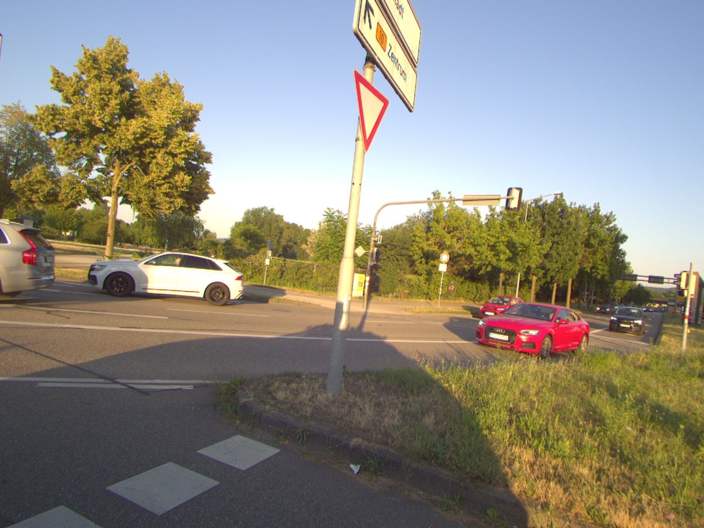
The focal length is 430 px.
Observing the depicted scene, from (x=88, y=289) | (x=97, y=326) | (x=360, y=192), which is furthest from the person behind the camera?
(x=88, y=289)

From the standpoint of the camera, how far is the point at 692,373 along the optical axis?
9.43m

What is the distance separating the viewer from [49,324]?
800 cm

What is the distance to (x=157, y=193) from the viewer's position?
20022 millimetres

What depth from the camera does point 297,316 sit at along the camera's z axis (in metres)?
15.1

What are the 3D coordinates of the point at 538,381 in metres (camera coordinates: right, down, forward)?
(2.89, 1.74, 6.61)

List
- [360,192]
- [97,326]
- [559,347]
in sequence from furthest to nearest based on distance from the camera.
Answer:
[559,347] → [97,326] → [360,192]

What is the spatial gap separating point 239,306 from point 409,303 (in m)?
16.4

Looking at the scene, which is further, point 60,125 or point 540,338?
point 60,125

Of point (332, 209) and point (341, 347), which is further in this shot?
point (332, 209)

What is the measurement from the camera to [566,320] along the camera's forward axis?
1181 centimetres

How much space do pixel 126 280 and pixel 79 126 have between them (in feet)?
26.2

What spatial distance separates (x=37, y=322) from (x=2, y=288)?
6.33 ft

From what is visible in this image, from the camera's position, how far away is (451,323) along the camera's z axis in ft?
65.2

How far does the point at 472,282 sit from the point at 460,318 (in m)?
20.3

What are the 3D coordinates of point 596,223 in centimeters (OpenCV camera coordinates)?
(3068, -482, 5393)

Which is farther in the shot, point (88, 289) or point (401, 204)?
point (401, 204)

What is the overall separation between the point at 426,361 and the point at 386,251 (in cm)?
2401

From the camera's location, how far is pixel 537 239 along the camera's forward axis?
34.6 m

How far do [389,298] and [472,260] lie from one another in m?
10.2

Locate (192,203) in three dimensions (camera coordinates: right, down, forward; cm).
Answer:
(-830, -304, 2286)

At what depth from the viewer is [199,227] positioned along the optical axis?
51.6m

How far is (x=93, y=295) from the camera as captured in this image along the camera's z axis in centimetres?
1380
